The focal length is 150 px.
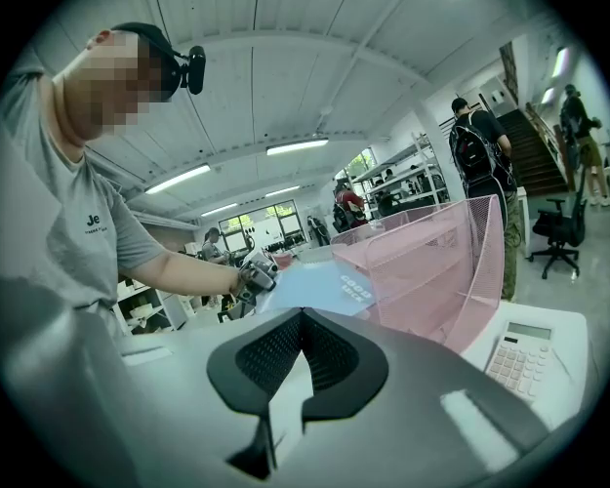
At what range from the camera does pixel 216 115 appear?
1.38 meters

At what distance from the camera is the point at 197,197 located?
3.52 meters

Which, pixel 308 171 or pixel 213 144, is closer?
pixel 213 144

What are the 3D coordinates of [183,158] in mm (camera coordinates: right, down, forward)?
(-2077, -1440, 1867)

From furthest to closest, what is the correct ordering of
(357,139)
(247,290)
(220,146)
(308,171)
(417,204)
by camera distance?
(308,171), (357,139), (220,146), (417,204), (247,290)

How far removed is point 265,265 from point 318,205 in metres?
4.94

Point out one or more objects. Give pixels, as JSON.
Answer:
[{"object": "notebook", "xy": [323, 285]}, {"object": "calculator", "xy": [523, 359]}]

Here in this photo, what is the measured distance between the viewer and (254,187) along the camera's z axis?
13.314ft

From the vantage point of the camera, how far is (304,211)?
5.00 meters

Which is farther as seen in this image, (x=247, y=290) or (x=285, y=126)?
(x=285, y=126)

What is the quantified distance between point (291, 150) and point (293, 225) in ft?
8.00

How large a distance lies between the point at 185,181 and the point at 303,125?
268.5 cm

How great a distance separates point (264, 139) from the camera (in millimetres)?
2275

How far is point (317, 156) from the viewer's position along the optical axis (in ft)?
11.92

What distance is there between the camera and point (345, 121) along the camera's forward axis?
2.34 m

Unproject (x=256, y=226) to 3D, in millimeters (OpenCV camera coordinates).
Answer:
(-1567, -543, 4574)

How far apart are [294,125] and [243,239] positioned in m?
3.54

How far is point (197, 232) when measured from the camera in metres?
4.18
